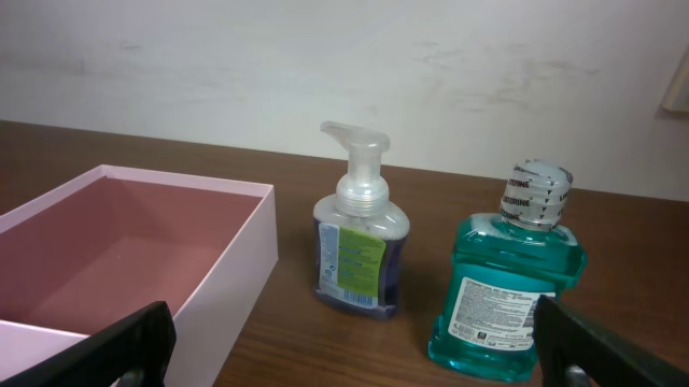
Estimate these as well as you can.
With col = 1 - int(2 * x / width), which index would the teal mouthwash bottle near (518,254) get, column 1 or column 0?
column 0
When the gripper slides sideways to push the teal mouthwash bottle near (518,254), which side of the gripper leads, right or left, from the camera's view?
right
